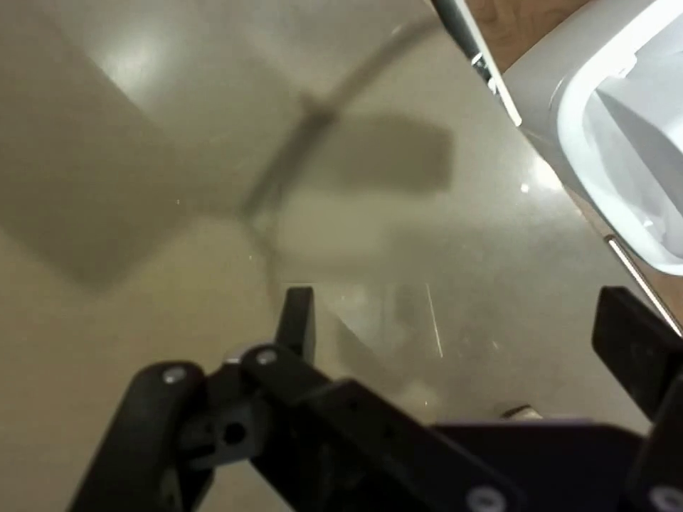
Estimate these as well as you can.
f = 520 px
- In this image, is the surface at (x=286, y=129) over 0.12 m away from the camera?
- yes
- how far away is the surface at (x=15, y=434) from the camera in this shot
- Along the camera's viewing axis, the surface at (x=15, y=434) is 0.340 m out.
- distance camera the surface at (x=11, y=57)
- The distance from the camera to the surface at (x=11, y=57) comes out to 0.267 m.
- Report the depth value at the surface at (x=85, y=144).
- From the look of it, the surface at (x=85, y=144) is 0.278 m from the camera.
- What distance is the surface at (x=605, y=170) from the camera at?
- From the viewpoint of this photo, the surface at (x=605, y=170) is 0.574 m away.
